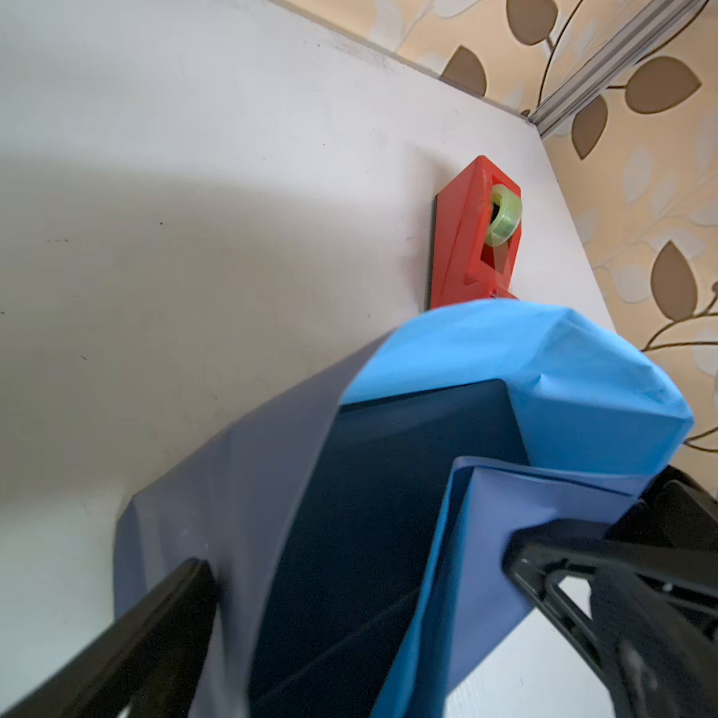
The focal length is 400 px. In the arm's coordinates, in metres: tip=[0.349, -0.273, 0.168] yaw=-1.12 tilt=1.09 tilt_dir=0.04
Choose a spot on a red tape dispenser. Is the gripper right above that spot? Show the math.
Red tape dispenser: at (477, 207)
Where the gripper would land: (216, 588)
Gap right in the picture ~ 0.142 m
Gap up in the picture ~ 0.272 m
Picture right, in the arm's axes = (cos(yaw), sin(yaw)) = (cos(-1.12), sin(-1.12)) = (0.436, -0.900)
Picture up, in the arm's axes = (-sin(yaw), cos(yaw)) = (0.900, 0.436)
Move = gap right * picture right + gap up * picture up = 0.142 * (0.436, -0.900) + 0.272 * (0.900, 0.436) = (0.307, -0.009) m
Target = tip + move = (0.349, -0.273) + (0.307, -0.009) = (0.656, -0.282) m
Distance to move = sqrt(0.307**2 + (-0.009)**2) = 0.307 m
Lined up (within 0.02 m)? 0.307 >= 0.02, so no
